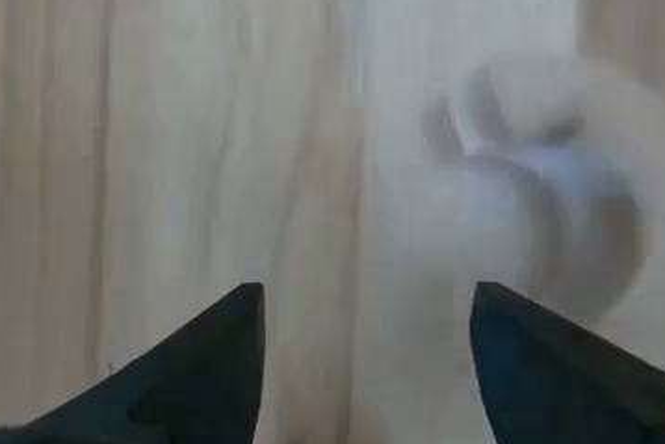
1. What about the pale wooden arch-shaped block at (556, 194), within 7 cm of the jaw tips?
yes
